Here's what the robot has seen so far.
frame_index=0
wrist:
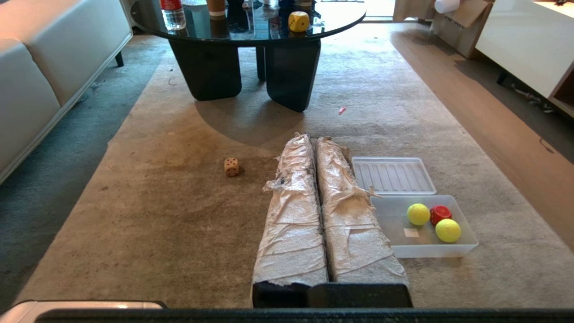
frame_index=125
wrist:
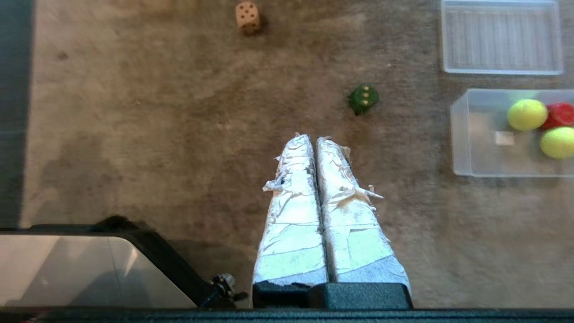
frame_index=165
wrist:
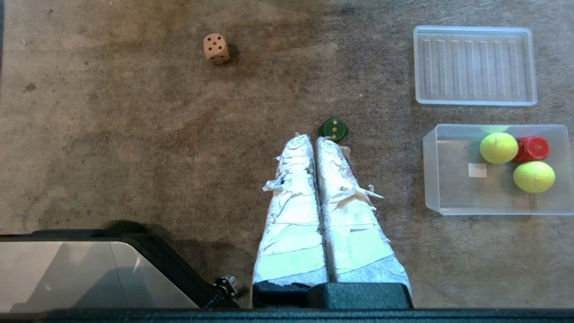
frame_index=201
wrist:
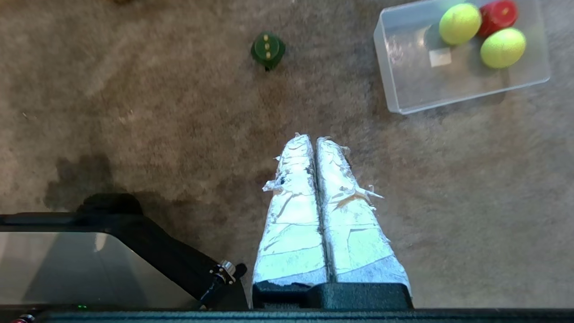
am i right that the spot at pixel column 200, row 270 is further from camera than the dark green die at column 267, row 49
No.

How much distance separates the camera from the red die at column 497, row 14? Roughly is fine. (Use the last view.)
52 cm or so.

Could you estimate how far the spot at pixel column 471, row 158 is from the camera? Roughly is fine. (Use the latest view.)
Looks like 59 cm.

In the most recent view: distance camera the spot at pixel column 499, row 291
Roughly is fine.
The camera is 62 cm from the spot at pixel column 499, row 291.

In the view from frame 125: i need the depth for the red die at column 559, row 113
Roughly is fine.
Its depth is about 62 cm.

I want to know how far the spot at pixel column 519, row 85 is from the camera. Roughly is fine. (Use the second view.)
67 cm from the camera.

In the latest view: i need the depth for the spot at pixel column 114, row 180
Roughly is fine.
Roughly 60 cm.

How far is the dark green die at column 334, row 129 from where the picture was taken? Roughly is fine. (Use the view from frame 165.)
Approximately 60 cm.

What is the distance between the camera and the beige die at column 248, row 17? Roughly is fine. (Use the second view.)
64 cm, roughly.

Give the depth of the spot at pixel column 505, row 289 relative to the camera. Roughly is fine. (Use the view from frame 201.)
It's roughly 62 cm from the lens.

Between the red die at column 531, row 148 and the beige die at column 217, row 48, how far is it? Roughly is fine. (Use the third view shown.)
About 71 cm apart.

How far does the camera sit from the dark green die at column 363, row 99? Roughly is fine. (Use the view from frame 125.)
Maybe 61 cm.

